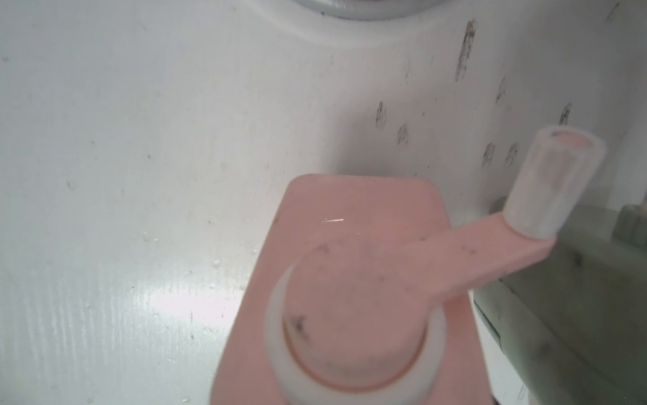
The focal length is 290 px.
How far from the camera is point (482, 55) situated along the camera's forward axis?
4.96 inches

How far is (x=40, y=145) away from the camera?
13.2 cm

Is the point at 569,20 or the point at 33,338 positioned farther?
the point at 33,338

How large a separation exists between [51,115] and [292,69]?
112 millimetres

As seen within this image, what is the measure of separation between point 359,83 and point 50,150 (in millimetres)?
146

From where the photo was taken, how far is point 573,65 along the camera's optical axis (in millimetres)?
127

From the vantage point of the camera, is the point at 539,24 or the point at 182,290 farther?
the point at 182,290

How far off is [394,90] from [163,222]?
0.13m

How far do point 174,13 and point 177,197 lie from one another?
7.5cm

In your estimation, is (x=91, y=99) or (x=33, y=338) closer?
(x=91, y=99)

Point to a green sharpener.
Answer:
(614, 300)

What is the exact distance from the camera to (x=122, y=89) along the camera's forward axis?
127 mm

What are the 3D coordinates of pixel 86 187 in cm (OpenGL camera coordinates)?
(-11.4, 0.7, -13.6)

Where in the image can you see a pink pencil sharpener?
(332,312)

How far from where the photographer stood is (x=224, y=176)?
0.448 ft

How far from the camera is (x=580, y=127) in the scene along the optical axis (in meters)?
0.13

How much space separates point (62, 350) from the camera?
15.6 cm

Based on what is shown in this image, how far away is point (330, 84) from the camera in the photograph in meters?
0.13

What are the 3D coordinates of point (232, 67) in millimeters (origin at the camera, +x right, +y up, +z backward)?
(-41, 56, -126)
